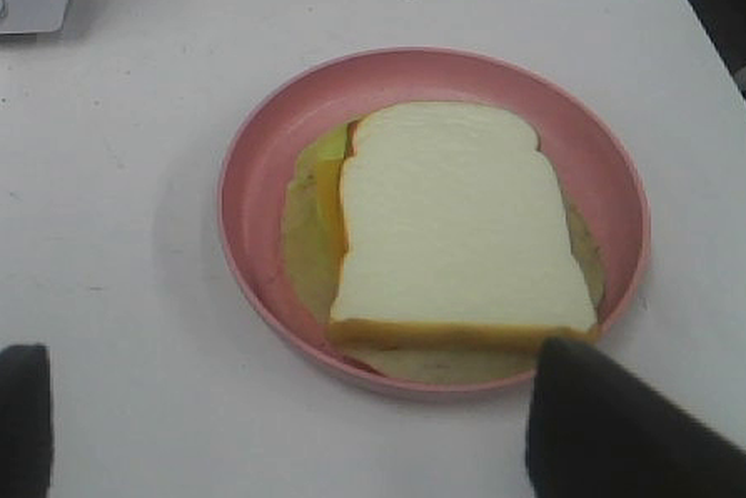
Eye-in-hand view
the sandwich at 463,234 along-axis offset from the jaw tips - 0.233 m
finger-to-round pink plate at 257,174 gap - 0.326 m
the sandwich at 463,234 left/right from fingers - right by 0.081 m
